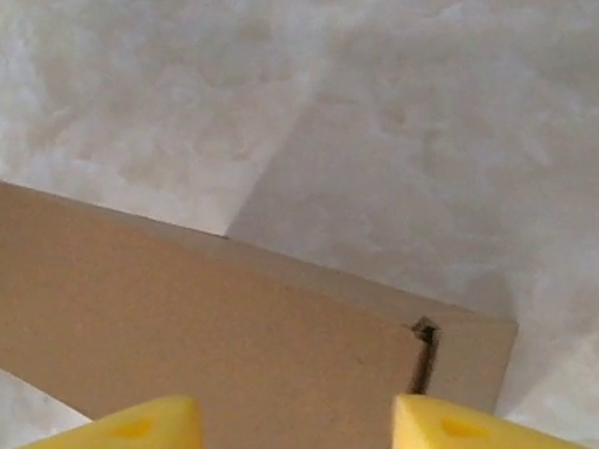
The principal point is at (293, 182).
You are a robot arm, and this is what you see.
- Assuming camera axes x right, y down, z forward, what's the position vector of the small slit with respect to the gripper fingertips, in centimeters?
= 2.8, 0.1, 4.7
